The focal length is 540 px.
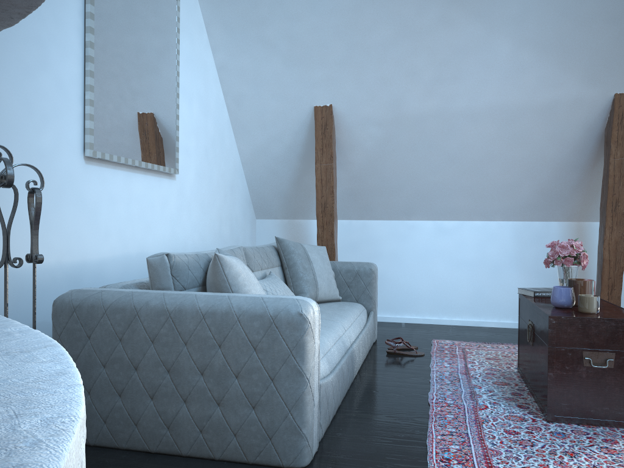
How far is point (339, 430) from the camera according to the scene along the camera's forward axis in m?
2.35

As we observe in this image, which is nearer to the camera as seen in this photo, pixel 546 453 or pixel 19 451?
pixel 19 451

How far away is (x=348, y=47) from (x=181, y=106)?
1.31 m

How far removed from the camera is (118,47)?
9.66ft

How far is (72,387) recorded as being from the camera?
76 cm

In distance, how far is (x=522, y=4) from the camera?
3.61 meters

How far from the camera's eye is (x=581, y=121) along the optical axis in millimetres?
4081

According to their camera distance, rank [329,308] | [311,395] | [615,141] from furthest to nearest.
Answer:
[615,141], [329,308], [311,395]

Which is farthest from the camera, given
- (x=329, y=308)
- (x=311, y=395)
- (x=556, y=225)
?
(x=556, y=225)

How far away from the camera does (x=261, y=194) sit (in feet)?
16.8

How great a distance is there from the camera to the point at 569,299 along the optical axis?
2.67 meters

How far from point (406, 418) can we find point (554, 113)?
274cm

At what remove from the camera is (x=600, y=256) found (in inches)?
164

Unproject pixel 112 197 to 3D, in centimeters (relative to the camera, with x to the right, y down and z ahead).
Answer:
(-109, -20, 296)

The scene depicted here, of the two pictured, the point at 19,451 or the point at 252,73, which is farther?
the point at 252,73

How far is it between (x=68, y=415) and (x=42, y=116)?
2138 mm

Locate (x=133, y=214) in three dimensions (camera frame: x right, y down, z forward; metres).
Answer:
(-1.05, -0.12, 3.17)

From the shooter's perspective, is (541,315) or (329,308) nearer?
(541,315)

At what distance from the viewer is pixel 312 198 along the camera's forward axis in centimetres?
504

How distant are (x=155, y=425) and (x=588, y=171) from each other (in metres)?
3.83

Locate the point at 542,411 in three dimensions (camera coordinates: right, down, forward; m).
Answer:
(1.10, 0.85, 2.59)

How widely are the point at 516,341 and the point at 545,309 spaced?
1684mm

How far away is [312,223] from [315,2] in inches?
81.5
